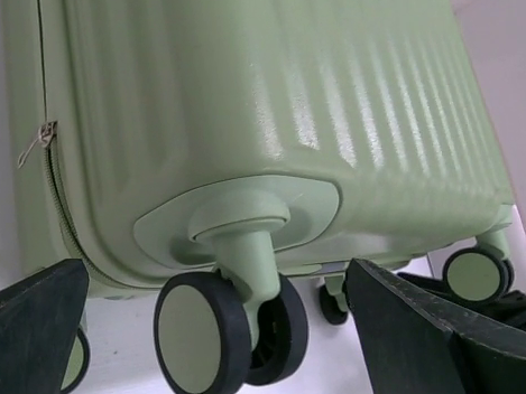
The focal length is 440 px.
Question: After a 90-degree counterclockwise rotation of the image, is the luggage positioned below or above the corner wheel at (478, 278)?
Answer: below

Question: If things can only be pushed leftward in the camera's view, which of the luggage or the corner wheel should be pushed to widen the gap between them?
Answer: the luggage

Question: Rebuilding this photo as paper cutout layers, should the luggage be placed behind the corner wheel?
Answer: no

Question: In top-left-origin pixel coordinates, would checking whether the y of the black caster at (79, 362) exceeds the y of the luggage return true?
Answer: yes

